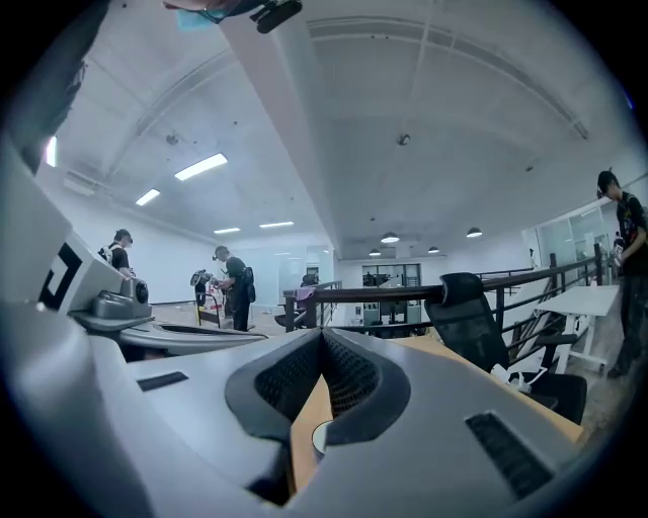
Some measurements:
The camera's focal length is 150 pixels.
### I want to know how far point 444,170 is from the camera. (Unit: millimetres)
Close to 2632 mm.

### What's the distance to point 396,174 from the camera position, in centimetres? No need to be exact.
301 cm, roughly.

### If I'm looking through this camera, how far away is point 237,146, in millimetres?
Estimated at 2342 mm.

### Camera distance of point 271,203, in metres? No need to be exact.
Looks like 4.34 m.

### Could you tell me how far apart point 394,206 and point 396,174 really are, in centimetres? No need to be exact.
Looks like 134 cm.

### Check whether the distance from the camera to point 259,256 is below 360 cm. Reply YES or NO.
NO.

